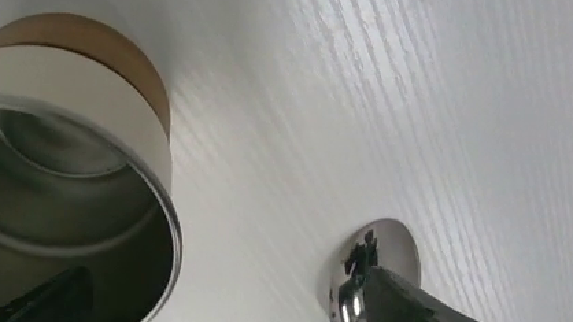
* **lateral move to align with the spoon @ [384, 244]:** 6.8 cm to the right.
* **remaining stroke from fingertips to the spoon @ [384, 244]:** 5.8 cm.
